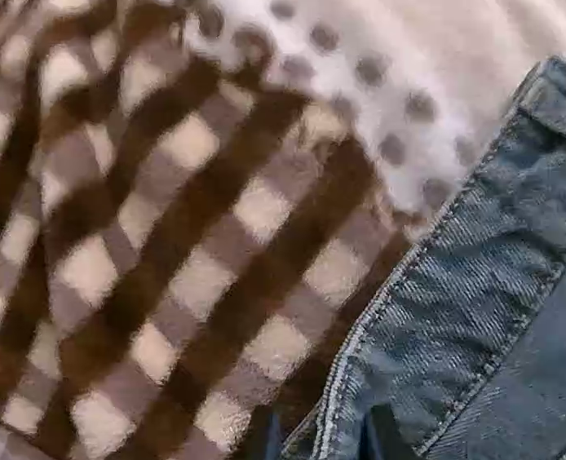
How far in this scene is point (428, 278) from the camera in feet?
0.342

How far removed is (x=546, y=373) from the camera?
3.89 inches

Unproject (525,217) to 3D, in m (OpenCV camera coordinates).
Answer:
(0.054, -0.004, 0.104)

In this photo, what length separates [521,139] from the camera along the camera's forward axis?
10.6cm

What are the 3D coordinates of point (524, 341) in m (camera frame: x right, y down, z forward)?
(0.054, 0.024, 0.100)

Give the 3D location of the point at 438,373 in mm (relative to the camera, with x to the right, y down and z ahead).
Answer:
(34, 31, 102)

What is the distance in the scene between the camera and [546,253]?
10.2 centimetres

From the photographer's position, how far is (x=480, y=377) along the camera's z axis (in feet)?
0.330

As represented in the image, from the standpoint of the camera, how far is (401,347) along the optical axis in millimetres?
103

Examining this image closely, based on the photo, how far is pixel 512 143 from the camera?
10.7cm

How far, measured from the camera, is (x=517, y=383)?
9.9cm

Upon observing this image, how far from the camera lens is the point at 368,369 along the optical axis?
102mm
